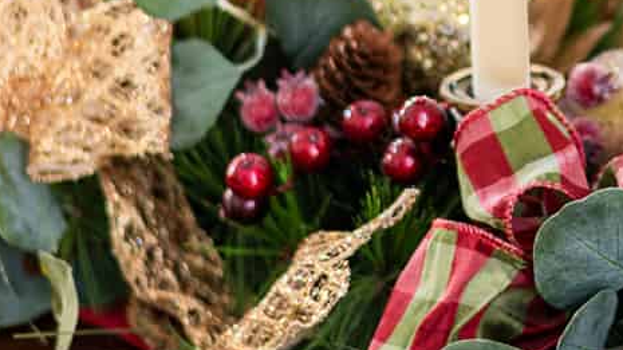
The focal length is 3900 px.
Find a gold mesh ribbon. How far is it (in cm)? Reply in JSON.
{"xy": [200, 278], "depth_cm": 149.2}
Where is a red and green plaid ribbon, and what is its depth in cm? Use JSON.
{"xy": [491, 264], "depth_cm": 136.2}
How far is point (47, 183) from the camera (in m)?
1.501
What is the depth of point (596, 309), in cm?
135.0
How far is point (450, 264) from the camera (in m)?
1.357
